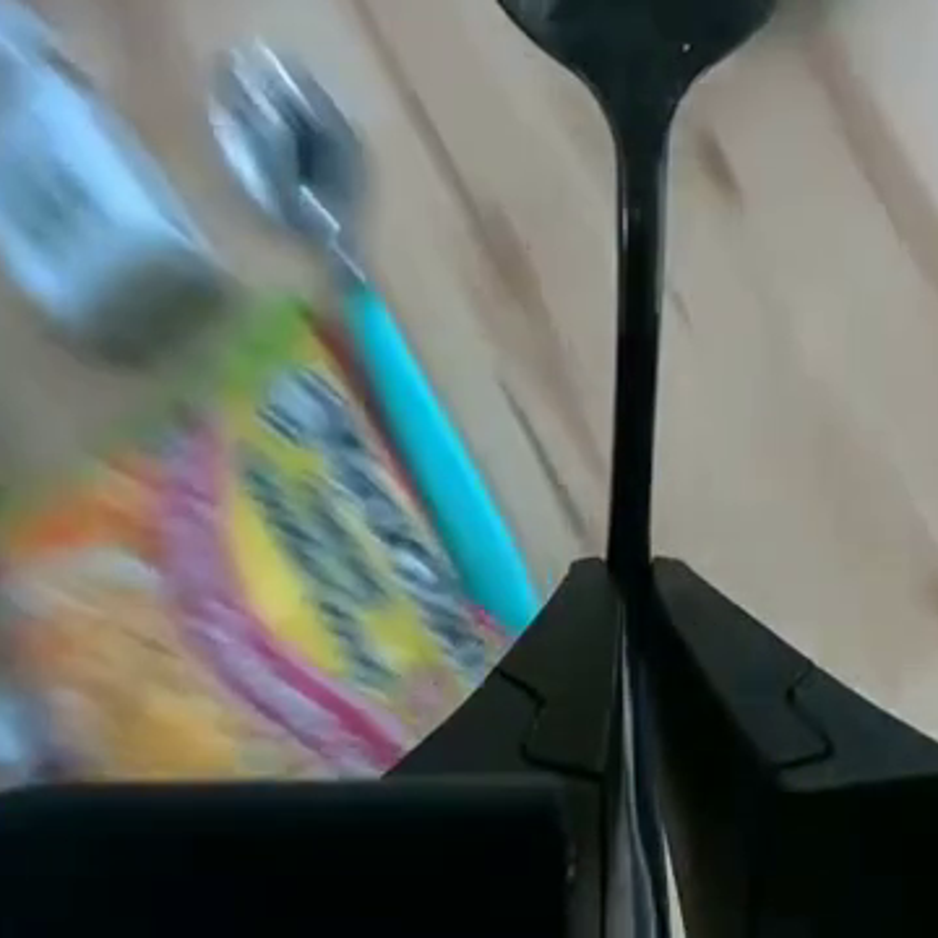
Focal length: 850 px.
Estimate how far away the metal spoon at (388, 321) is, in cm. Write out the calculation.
Real size: about 17.0 cm
Opposite edges: (236, 51), (525, 564)
Size in pixels = sqrt((525 - 236)^2 + (564 - 51)^2) = 589 px
Distance from the camera = focal length * real size / size in pixels = 850 * 17.0 / 589 = 24.5 cm
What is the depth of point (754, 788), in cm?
6.2
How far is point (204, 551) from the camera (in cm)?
21.0
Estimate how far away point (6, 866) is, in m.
0.03
